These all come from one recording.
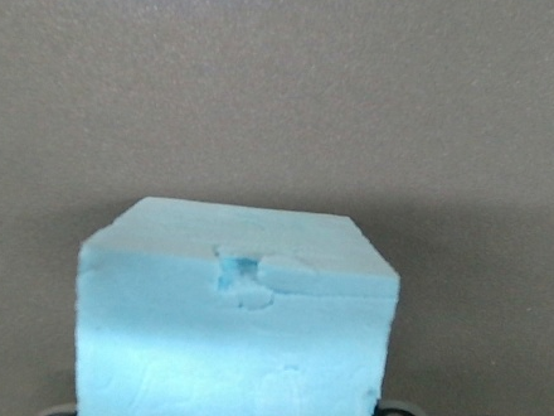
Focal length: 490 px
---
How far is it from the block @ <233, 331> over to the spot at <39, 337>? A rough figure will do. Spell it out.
eighty-nine millimetres
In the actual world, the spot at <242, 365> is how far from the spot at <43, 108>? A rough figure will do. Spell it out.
ninety-five millimetres
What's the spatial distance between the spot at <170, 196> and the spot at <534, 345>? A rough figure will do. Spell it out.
one hundred twenty-two millimetres
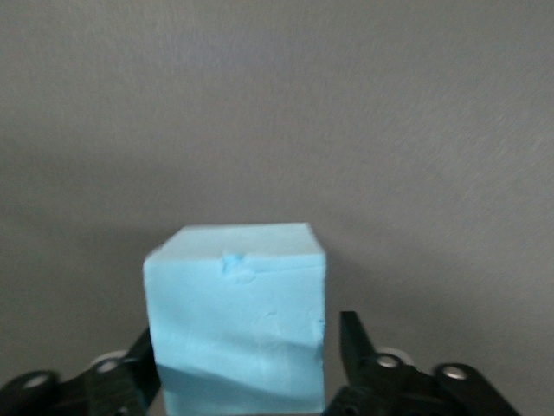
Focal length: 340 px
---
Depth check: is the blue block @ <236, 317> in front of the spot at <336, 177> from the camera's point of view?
yes
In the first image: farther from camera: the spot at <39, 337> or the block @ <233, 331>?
the spot at <39, 337>
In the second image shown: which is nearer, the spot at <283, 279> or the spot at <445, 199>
the spot at <283, 279>
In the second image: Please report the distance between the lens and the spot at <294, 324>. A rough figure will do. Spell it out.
one hundred eighteen millimetres
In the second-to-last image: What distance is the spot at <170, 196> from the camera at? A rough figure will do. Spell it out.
one hundred forty-three millimetres
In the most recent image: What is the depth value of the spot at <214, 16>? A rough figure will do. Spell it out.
one hundred fifty millimetres
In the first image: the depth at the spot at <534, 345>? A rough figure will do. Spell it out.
one hundred fifty-three millimetres
